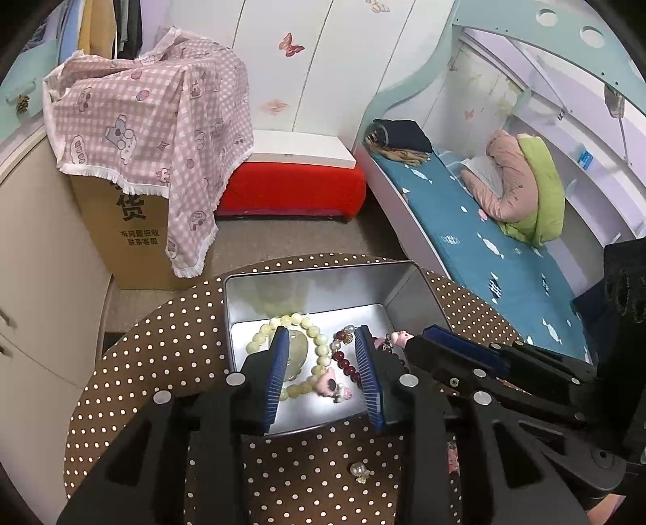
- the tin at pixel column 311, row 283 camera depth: 6.8 in
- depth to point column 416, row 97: 45.7 in
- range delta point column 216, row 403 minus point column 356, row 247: -50.4 in
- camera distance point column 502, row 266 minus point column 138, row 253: 6.9 in
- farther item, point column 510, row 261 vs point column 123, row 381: Point column 510, row 261
